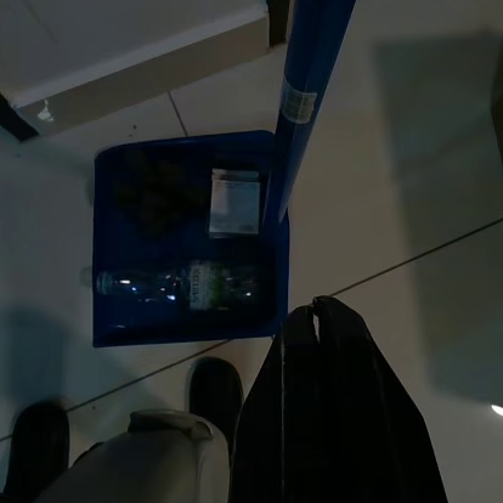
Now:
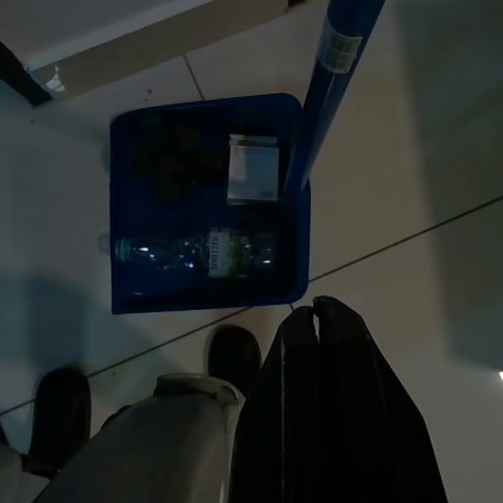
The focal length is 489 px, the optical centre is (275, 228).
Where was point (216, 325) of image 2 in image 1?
[198, 357]
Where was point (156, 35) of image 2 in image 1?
[140, 74]
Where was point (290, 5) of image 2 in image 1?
[272, 45]
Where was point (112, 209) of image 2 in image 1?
[95, 242]
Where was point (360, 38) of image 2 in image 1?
[314, 94]
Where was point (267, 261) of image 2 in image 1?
[248, 294]
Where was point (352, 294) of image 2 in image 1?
hidden
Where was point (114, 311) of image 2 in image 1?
[95, 344]
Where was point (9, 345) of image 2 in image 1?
out of view
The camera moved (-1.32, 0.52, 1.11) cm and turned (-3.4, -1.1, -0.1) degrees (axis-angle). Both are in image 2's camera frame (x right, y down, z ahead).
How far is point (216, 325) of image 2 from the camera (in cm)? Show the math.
Match in image 1: (198, 357)
Lens distortion: small
Without the rotation = (198, 357) rotated by (3.4, 1.1, 0.1) degrees = (208, 326)
Parallax in x = 208 − 216 = -8 px, too small to triangulate
Depth ≈ 66.3 cm
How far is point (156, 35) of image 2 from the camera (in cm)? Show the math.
Match in image 1: (140, 74)
Lens distortion: small
Without the rotation = (140, 74) rotated by (3.4, 1.1, 0.1) degrees = (148, 42)
Parallax in x = 148 − 156 = -8 px, too small to triangulate
Depth ≈ 60.9 cm
